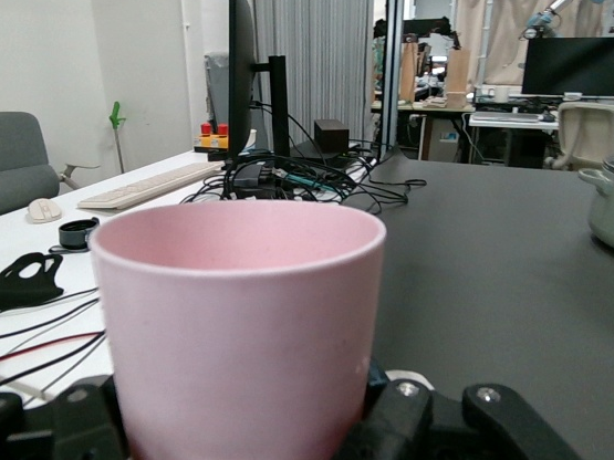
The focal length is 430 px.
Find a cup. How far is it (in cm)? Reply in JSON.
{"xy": [242, 330], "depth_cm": 7.5}
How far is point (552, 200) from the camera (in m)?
0.978
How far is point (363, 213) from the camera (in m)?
0.109
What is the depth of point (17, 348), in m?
0.513
